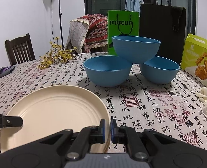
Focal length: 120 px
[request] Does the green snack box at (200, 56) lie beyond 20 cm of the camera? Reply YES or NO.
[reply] YES
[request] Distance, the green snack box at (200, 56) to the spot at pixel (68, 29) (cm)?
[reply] 184.5 cm
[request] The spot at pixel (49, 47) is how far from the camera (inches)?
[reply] 68.8 in
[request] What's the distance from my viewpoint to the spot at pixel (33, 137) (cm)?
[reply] 14.6 cm
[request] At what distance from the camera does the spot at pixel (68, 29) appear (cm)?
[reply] 169.2 cm
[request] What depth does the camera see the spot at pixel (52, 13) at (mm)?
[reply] 1486 mm
